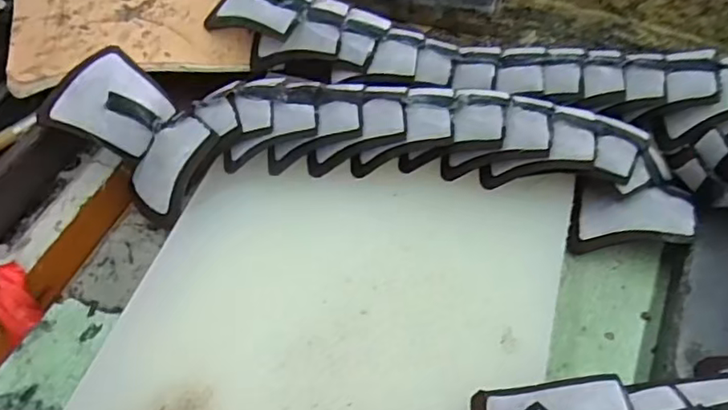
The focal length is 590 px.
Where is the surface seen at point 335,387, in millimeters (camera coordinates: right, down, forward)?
(-16, 102, 330)

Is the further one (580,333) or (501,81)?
(501,81)

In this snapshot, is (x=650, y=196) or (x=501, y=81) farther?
(x=501, y=81)

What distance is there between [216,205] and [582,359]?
25.2 cm

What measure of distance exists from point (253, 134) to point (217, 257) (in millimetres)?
92

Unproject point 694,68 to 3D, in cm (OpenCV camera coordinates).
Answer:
(24.7, -10.2, 44.0)

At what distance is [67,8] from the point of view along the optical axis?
0.48 m

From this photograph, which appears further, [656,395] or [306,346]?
[306,346]

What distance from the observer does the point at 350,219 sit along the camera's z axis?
396 millimetres

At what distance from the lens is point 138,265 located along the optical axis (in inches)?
16.10

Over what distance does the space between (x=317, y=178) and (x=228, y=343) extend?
5.15 inches

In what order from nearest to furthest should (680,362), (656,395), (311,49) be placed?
(656,395) < (680,362) < (311,49)

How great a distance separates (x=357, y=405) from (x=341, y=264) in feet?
0.30

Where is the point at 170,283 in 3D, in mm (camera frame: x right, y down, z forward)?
(-120, 49, 367)

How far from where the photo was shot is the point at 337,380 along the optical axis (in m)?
0.33

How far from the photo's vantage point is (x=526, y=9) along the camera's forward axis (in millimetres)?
564

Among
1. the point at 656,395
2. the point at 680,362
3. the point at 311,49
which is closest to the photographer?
the point at 656,395

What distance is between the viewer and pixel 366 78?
0.46 m

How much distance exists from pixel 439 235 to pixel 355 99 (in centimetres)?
11.0

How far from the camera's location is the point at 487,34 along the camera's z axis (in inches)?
21.23

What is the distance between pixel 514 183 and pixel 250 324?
199 millimetres

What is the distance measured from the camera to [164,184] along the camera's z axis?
1.333ft

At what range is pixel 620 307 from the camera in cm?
37.5
